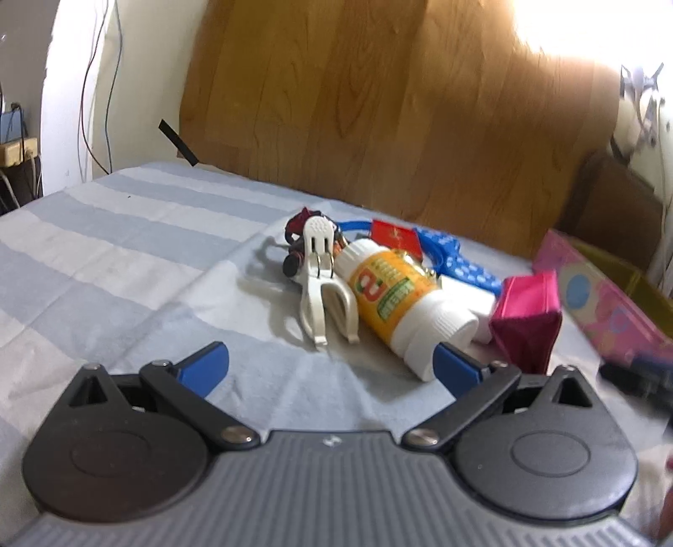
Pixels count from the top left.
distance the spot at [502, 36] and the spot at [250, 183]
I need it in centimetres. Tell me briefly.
Straight-line distance, the spot at [502, 36] to the spot at [250, 183]: 45.3 centimetres.
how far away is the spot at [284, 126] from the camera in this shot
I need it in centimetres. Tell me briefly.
The camera is separated from the spot at [284, 126] by 43.1 centimetres.
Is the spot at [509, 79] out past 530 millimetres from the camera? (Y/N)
N
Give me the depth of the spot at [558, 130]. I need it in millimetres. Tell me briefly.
The spot at [558, 130] appears at a camera distance of 372 millimetres.
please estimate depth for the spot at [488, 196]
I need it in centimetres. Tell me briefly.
The spot at [488, 196] lies at roughly 45.5 centimetres from the camera.
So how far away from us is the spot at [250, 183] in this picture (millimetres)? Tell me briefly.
From the viewpoint of this photo, the spot at [250, 183] is 458 millimetres away.
